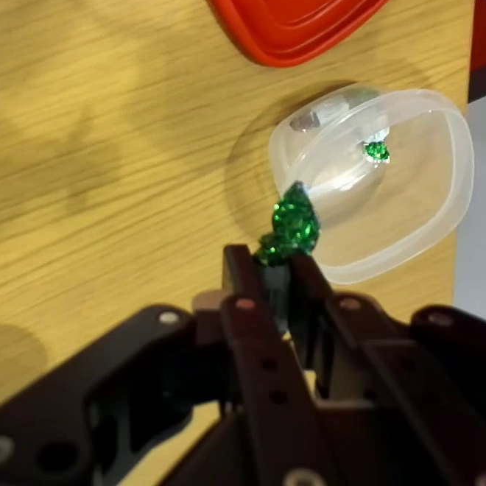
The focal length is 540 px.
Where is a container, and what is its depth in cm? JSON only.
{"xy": [389, 205], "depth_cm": 43.2}
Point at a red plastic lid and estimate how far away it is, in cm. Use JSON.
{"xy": [291, 1], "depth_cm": 30.5}
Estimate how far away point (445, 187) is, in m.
0.35
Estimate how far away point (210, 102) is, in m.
0.34
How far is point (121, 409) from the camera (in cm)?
10.2
